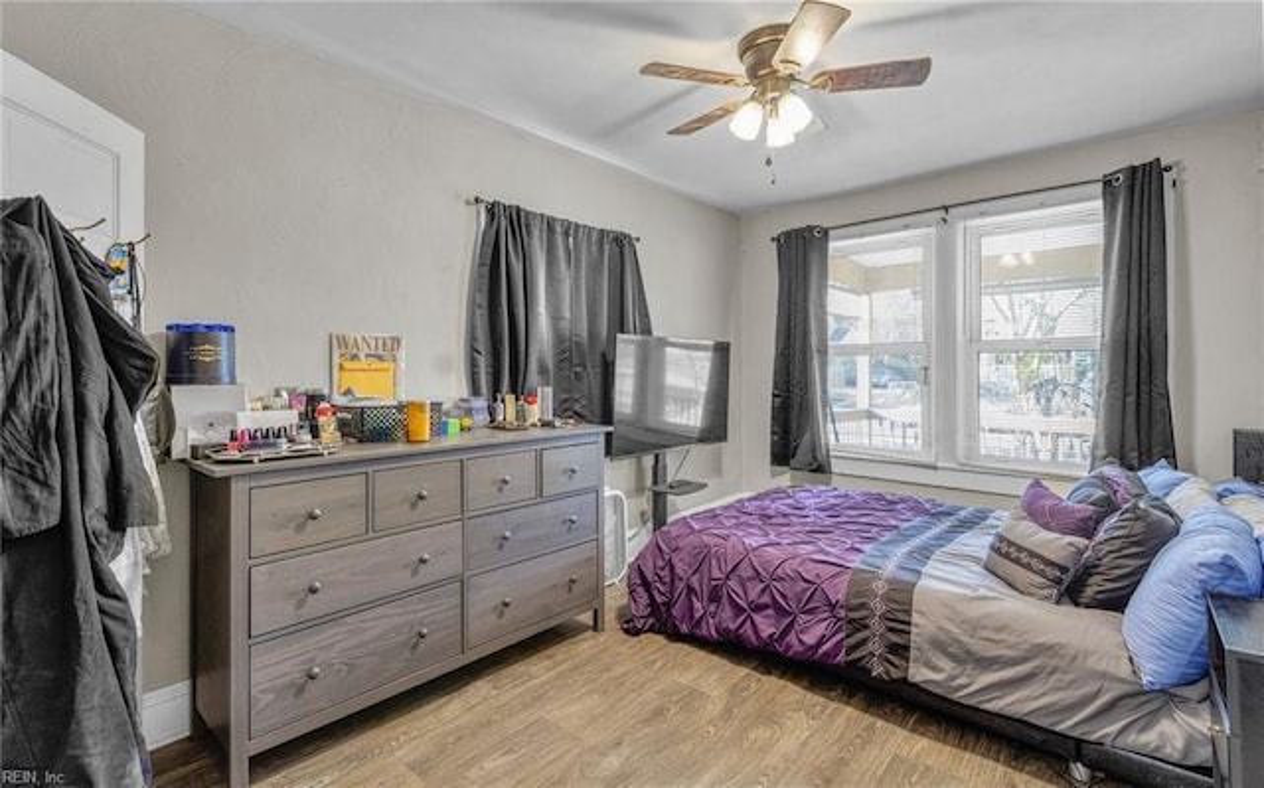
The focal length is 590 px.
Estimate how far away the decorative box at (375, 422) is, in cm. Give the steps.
Edges: (338, 423), (406, 421)
True size ≈ 25.3 cm
Apparent size = sqrt((406 - 338)^2 + (423 - 421)^2) = 68 px
Distance = focal length * true size / apparent size = 590 * 25.3 / 68 = 219.5 cm
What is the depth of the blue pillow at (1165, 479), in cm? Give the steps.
Edges: (1155, 497), (1186, 472)
True size ≈ 17.8 cm
Apparent size = sqrt((1186 - 1155)^2 + (497 - 472)^2) = 40 px
Distance = focal length * true size / apparent size = 590 * 17.8 / 40 = 262.6 cm
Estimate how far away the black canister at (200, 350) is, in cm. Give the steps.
Edges: (164, 354), (235, 354)
True size ≈ 22.9 cm
Apparent size = 235 - 164 = 71 px
Distance = focal length * true size / apparent size = 590 * 22.9 / 71 = 190.3 cm
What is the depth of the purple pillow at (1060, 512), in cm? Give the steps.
Edges: (1021, 494), (1095, 531)
True size ≈ 29.8 cm
Apparent size = sqrt((1095 - 1021)^2 + (531 - 494)^2) = 83 px
Distance = focal length * true size / apparent size = 590 * 29.8 / 83 = 211.8 cm
